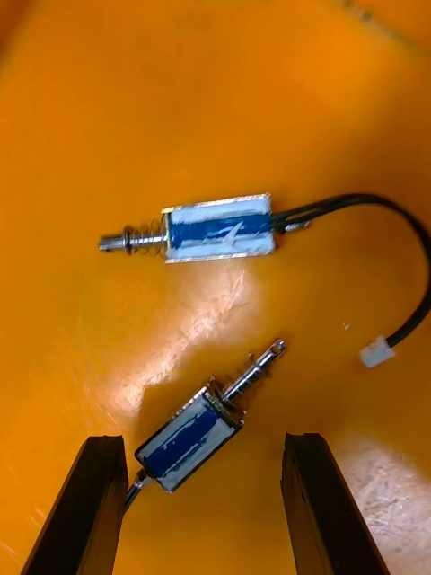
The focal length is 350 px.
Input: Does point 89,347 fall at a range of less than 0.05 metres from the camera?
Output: No
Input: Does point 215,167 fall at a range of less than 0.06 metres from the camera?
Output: No
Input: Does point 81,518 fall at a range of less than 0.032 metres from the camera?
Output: No
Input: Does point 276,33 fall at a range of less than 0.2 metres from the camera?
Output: Yes
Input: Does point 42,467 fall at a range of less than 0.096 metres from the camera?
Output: No
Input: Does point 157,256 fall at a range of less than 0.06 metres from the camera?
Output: No
